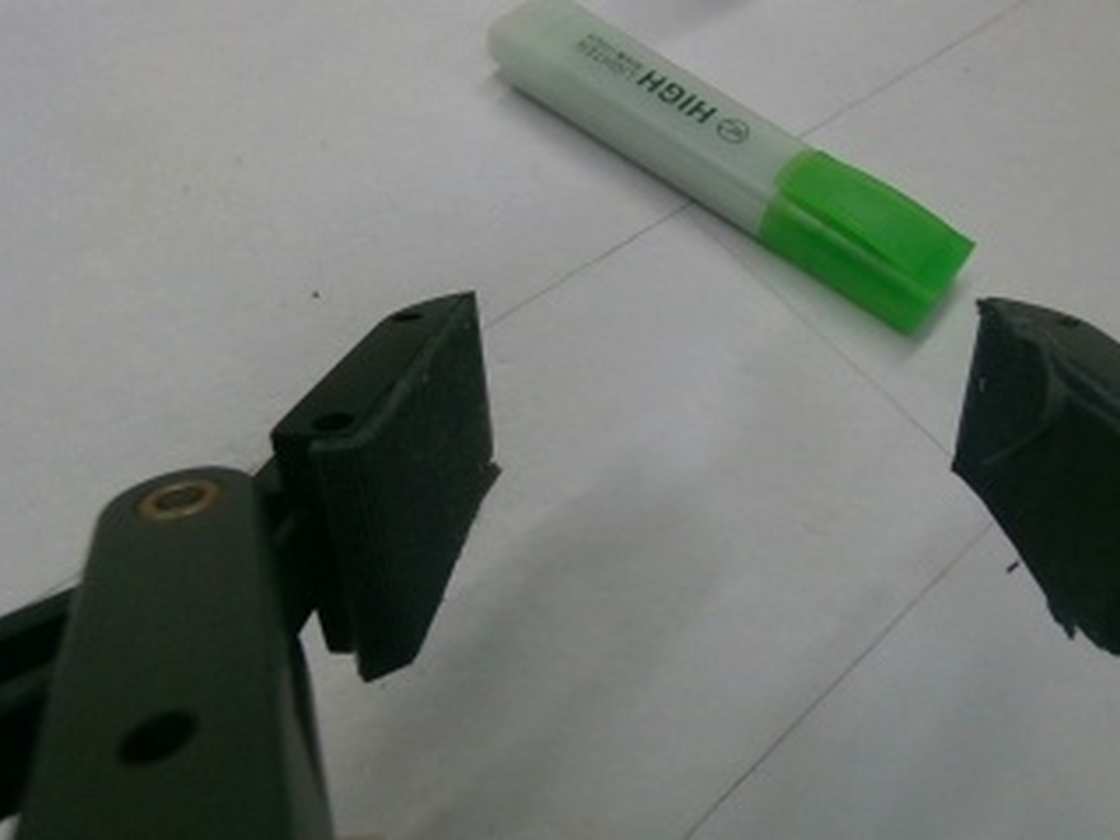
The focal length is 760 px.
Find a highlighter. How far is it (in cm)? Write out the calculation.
Location: (827, 218)
Endpoints: (695, 197), (752, 109)
Size in the image = sqrt((752 - 695)**2 + (197 - 109)**2) = 105 px
Actual size ~ 2.3 cm
Depth = focal length * actual size / size in the image = 760 * 2.3 / 105 = 16.6 cm
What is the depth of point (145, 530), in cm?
6.9
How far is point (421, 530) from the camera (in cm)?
8.7
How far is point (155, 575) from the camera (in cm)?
6.4
